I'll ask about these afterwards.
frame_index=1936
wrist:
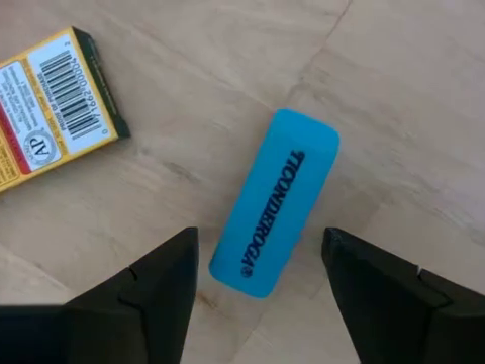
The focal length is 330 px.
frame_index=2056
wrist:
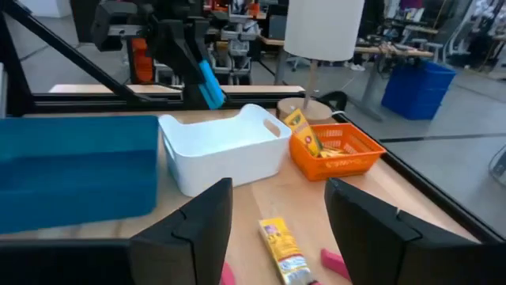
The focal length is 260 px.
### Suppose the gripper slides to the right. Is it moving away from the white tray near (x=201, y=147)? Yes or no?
Yes.

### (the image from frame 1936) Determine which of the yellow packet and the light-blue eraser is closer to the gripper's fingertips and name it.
light-blue eraser

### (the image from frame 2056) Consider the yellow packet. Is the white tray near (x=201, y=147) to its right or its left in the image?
left

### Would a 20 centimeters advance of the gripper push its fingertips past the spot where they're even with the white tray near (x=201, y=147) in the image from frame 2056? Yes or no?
No.

